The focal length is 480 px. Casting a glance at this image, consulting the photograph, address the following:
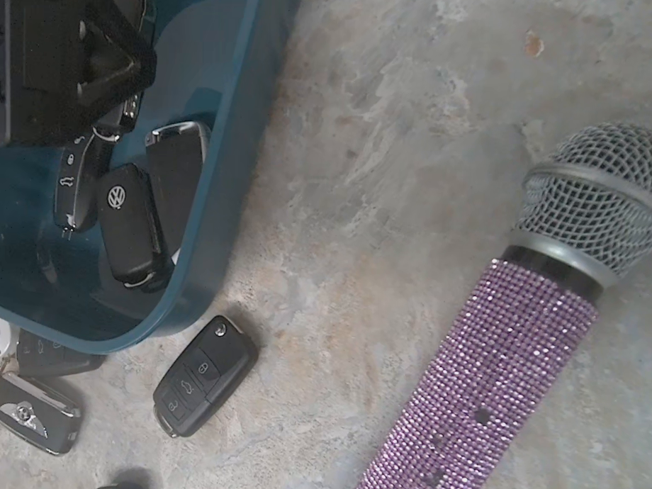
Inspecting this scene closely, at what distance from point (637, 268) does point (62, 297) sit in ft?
0.950

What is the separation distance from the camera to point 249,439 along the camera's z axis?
0.249 metres

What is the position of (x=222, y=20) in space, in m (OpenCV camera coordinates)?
(-0.065, -0.124, 0.296)

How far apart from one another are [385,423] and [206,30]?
0.773 ft

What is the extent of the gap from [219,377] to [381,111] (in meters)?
0.153

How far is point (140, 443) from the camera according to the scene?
0.863 feet

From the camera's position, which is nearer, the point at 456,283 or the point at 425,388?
the point at 425,388

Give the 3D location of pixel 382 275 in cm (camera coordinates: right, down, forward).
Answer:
(2.6, 1.6, 24.9)

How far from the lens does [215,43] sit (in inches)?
11.62

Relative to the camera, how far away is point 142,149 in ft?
0.966

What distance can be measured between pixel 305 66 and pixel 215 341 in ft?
0.490

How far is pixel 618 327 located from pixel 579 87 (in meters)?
0.098

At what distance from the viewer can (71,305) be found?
0.848 ft

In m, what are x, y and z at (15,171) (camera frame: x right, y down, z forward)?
(-0.197, -0.044, 0.277)

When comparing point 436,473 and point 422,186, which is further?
point 422,186

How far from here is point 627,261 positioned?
7.58 inches

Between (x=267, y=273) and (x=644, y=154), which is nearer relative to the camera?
(x=644, y=154)

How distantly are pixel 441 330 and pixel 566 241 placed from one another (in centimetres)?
6.7

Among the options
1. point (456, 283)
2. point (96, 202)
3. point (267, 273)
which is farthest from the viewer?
point (96, 202)

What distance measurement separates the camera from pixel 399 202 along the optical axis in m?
0.253

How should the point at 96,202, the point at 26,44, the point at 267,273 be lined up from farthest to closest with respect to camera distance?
the point at 96,202 → the point at 267,273 → the point at 26,44

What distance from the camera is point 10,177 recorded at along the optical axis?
275 millimetres

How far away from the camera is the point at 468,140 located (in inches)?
9.86
